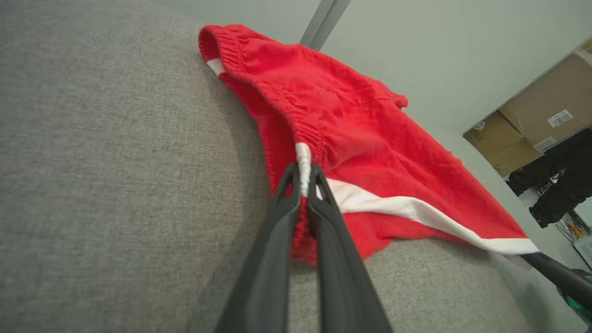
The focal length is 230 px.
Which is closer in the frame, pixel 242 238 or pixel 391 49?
pixel 242 238

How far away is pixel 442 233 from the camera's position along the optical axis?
0.194 metres

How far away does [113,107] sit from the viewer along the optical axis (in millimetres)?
117

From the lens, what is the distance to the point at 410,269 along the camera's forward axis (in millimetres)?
156

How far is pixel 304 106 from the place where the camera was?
0.515ft

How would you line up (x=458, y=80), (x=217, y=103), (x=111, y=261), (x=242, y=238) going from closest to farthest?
(x=111, y=261), (x=242, y=238), (x=217, y=103), (x=458, y=80)

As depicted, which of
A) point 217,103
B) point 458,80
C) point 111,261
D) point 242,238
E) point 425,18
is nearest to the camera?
point 111,261

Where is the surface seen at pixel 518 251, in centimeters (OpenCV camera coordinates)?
(21.4, 8.8, 20.5)

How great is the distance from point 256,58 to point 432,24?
0.646 meters

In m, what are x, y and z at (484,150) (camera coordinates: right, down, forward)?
(0.884, -0.046, 1.029)

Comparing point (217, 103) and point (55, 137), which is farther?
point (217, 103)

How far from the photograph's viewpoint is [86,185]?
0.091 meters

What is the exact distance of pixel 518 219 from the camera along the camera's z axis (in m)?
0.350

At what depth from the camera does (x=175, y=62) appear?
6.47 inches

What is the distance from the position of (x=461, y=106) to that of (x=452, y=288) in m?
0.975

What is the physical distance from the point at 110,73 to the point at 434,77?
2.878ft

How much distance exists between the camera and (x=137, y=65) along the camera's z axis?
0.470 feet

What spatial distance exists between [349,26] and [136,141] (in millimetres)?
592

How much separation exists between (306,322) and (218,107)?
0.137 meters

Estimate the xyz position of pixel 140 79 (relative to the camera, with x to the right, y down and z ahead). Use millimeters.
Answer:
(-95, -50, 137)

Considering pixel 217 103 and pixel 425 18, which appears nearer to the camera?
pixel 217 103

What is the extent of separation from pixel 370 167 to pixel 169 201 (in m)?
0.142

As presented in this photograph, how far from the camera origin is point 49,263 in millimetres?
72
